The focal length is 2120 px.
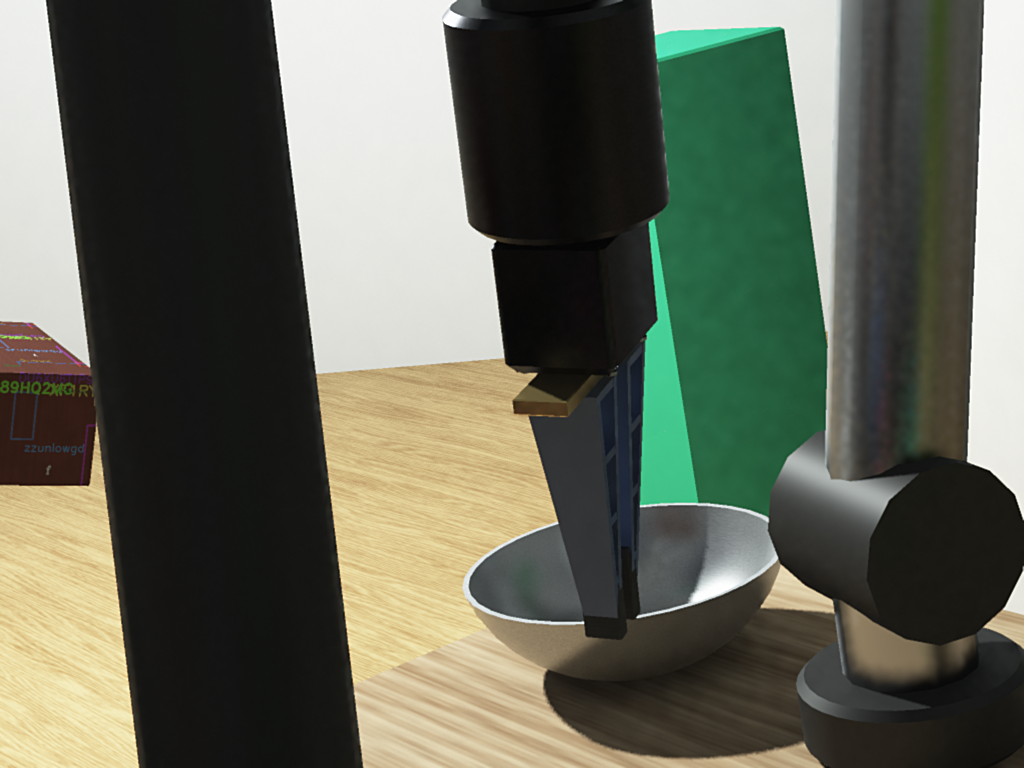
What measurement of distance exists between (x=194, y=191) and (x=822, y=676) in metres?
0.63

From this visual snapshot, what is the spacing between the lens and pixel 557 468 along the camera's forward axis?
2.510ft

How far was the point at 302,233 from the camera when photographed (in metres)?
4.50

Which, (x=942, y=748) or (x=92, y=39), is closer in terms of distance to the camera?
(x=92, y=39)

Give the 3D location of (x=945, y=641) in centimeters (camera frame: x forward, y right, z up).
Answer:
(91.9, 18.8, -11.2)

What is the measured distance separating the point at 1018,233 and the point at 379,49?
8.382 feet

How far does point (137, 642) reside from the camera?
41.1 cm

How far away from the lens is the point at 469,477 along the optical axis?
3658 millimetres

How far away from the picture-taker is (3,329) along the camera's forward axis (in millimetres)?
823

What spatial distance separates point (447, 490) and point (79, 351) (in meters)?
1.46

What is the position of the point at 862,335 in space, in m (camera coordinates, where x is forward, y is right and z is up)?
(0.911, 0.151, 0.021)

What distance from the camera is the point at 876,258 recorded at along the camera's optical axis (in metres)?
0.90

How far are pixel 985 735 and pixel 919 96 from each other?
0.28 m

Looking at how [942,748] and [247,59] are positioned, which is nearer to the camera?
[247,59]

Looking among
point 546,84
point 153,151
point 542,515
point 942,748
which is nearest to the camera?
point 153,151

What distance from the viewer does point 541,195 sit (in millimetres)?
711

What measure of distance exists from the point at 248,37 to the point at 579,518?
0.39 m

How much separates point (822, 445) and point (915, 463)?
6.3 centimetres

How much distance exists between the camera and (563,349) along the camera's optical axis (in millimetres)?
742

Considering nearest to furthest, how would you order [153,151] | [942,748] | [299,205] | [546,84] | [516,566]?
[153,151]
[546,84]
[942,748]
[516,566]
[299,205]

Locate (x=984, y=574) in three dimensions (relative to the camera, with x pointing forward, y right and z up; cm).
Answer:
(92.0, 20.5, -8.3)

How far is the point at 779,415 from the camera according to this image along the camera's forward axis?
2.78m
